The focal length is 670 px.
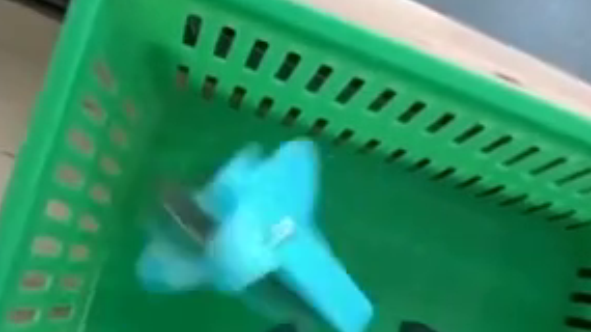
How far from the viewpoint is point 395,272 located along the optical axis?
181 millimetres

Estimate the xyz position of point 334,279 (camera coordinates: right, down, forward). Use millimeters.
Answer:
(10, 28, 167)

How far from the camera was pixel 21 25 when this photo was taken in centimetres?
17.0

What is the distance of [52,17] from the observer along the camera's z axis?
172 mm

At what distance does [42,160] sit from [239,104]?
0.221 feet

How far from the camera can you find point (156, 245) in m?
0.16

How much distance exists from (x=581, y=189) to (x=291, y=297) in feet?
0.25

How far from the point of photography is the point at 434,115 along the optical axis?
144 millimetres

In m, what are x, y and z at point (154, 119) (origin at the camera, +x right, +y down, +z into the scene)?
(-0.035, -0.011, 0.169)

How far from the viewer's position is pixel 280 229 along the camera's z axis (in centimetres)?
15.4

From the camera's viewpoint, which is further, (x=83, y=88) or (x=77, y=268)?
(x=77, y=268)

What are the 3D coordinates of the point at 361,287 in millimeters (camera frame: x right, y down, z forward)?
(18, 33, 178)

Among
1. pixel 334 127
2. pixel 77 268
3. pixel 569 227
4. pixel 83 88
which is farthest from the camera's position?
pixel 569 227

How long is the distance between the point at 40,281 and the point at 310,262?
0.207 feet

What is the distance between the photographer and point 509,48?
0.656 feet

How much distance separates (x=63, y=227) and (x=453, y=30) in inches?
4.81

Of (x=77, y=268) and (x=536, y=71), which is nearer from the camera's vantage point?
(x=77, y=268)

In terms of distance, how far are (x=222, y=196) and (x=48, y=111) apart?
45mm

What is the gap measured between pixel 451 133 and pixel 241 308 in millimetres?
68

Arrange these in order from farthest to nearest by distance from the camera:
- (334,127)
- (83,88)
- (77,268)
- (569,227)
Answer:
(569,227)
(334,127)
(77,268)
(83,88)

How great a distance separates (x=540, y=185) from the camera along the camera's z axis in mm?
167

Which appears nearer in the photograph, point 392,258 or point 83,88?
point 83,88

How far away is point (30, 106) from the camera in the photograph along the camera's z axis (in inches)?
6.62
